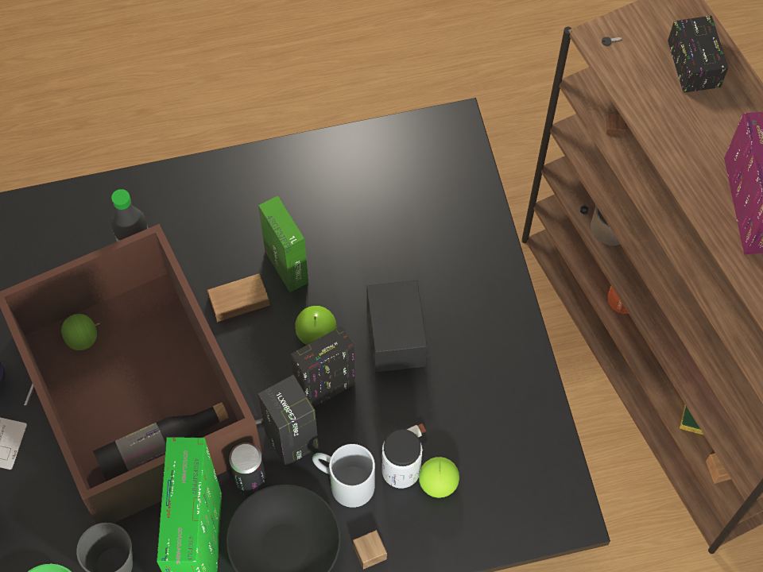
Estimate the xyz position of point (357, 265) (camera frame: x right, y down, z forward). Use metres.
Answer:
(-0.044, -0.037, 2.780)

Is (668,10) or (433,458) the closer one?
(433,458)

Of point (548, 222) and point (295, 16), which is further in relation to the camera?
point (295, 16)

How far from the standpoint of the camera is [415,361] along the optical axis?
2671mm

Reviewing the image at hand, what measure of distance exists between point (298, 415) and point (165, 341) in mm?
376

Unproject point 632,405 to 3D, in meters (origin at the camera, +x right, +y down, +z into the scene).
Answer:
(0.576, 0.275, 3.506)

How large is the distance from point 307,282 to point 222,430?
39.9 centimetres

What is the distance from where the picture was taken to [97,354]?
2701 millimetres

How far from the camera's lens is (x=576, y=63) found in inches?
153.77

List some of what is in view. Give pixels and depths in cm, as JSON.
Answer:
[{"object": "box", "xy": [325, 366], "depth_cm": 252.9}]

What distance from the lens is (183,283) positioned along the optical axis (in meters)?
2.576

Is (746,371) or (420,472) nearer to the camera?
(420,472)

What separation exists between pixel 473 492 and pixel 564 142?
90.2cm

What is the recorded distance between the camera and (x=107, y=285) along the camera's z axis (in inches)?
106.31

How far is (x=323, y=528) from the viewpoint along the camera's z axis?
2555mm

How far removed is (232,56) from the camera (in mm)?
3909

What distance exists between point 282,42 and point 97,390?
1512mm

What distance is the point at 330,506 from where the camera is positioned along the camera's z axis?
8.502 ft
